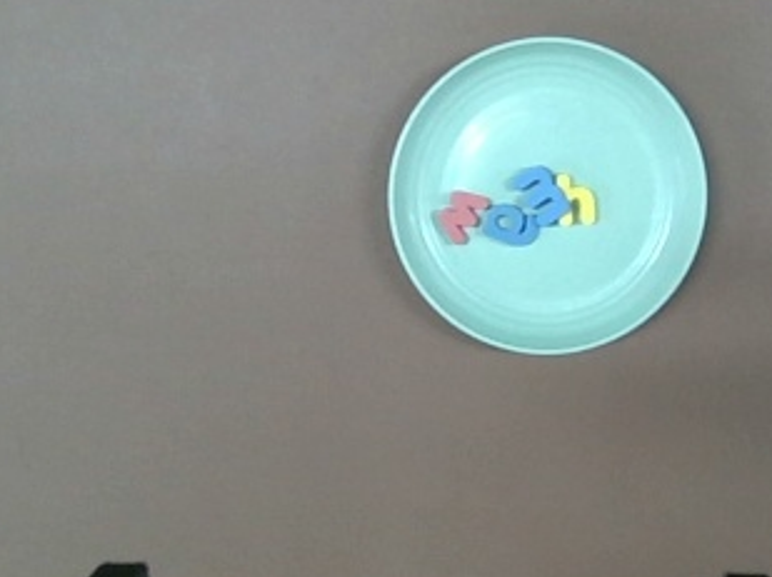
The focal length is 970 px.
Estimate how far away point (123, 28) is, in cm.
62.3
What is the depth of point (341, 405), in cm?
65.3
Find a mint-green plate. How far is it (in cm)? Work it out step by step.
Location: (565, 106)
Opposite edges: (388, 196), (705, 196)
Size in pixels = 705 - 388 = 317 px
Real size: about 20.0 cm
Distance from the camera = focal length * real size / size in pixels = 970 * 20.0 / 317 = 61.2 cm
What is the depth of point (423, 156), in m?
0.621
